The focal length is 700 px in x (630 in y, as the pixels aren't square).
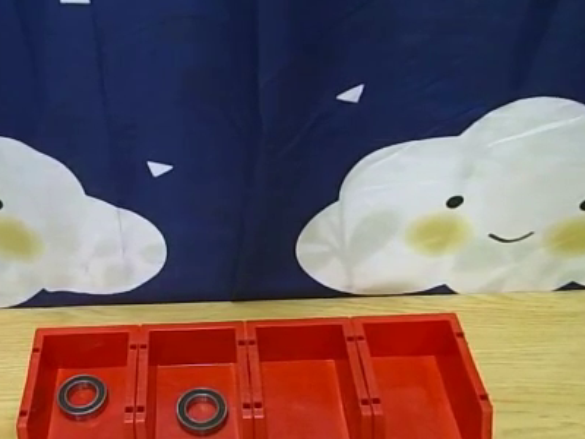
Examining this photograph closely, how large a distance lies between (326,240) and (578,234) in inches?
10.37

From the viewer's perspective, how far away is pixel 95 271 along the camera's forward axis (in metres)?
0.758

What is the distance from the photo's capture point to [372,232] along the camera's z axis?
0.760m

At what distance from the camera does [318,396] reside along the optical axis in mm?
712

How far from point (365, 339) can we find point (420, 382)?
0.098 metres

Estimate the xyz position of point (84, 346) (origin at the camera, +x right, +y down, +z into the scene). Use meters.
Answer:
(-0.211, 0.144, 0.690)

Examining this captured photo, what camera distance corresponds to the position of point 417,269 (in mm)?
811

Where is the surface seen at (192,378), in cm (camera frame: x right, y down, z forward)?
(-10.3, 18.2, 71.2)

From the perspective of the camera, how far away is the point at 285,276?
79.1 centimetres

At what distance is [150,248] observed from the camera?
2.430 feet

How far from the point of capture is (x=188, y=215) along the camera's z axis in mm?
710

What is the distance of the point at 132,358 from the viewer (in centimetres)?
66.4

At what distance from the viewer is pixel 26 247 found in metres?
0.728

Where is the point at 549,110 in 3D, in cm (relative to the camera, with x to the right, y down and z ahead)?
(22.6, -10.8, 66.5)
